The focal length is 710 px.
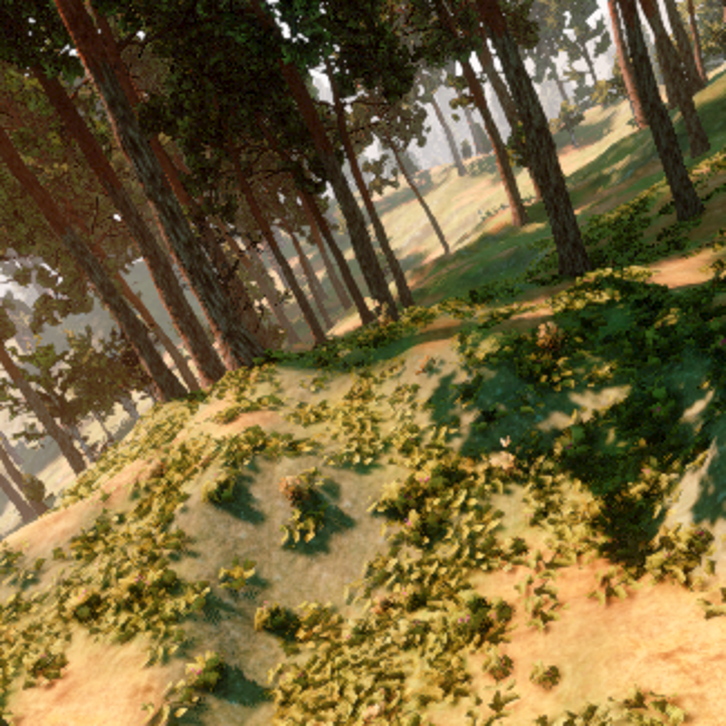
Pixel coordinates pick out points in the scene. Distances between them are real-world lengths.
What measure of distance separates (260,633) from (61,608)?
412 centimetres

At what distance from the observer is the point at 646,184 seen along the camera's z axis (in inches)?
1549

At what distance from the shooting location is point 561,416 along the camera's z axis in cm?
1341

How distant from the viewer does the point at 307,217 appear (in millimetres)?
66366

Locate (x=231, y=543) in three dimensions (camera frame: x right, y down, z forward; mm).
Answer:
(-2445, 3490, 13713)

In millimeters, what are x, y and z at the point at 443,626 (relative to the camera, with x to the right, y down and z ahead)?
(1289, 4151, 10884)

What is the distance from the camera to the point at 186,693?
426 inches

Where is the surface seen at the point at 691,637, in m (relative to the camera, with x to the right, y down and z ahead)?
(3.94, 3.30, 8.04)

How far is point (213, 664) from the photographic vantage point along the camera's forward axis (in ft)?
36.7

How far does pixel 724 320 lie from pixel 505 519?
17.3ft

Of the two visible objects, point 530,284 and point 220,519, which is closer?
point 220,519

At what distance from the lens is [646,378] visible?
1287 centimetres

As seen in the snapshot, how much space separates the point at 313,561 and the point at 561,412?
5.49 meters

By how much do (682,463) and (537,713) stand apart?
15.3ft

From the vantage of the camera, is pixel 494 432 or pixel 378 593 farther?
pixel 494 432

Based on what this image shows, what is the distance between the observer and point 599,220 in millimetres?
32213

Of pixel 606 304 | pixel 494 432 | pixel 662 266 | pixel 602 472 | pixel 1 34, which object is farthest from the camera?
pixel 1 34

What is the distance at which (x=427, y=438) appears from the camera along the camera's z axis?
1461 centimetres

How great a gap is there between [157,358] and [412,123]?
166 feet

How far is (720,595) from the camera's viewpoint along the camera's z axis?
8414mm

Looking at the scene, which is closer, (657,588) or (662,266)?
(657,588)

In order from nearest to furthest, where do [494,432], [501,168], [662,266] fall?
[494,432]
[662,266]
[501,168]

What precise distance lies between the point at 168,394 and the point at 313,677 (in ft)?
67.5
